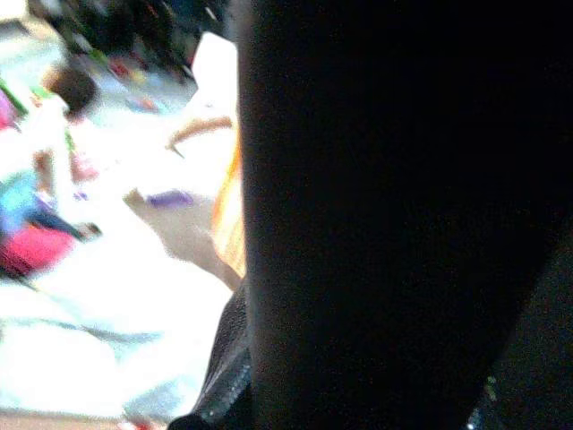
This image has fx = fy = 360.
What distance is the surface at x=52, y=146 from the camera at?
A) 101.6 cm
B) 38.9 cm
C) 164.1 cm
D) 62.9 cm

A

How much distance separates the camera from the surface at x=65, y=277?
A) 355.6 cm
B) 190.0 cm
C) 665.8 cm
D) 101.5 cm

D

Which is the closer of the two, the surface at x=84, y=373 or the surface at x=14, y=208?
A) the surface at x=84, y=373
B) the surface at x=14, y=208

A

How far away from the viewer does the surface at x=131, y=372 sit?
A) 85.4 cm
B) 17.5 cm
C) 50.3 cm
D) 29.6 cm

A

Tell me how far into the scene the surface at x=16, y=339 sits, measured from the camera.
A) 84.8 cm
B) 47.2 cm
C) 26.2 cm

A

